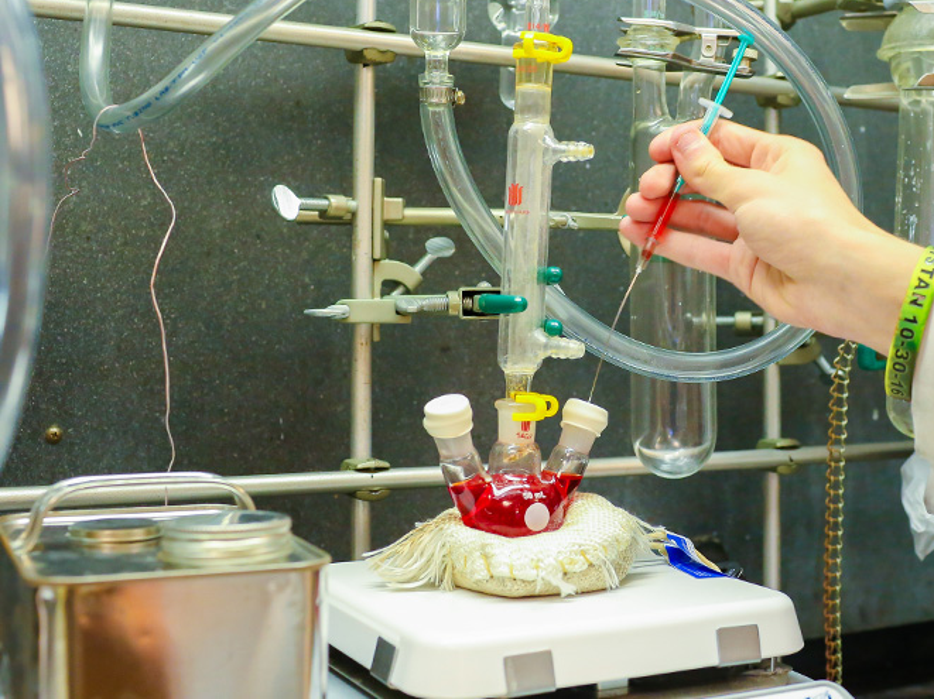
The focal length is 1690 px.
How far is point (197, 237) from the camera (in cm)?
95.1
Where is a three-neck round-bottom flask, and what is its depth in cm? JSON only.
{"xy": [512, 463], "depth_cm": 81.6}
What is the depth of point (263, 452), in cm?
96.8
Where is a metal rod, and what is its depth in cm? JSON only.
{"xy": [472, 57], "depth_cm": 93.8}
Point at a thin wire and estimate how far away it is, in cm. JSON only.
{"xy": [156, 304], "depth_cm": 88.4}
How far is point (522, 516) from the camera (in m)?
0.792
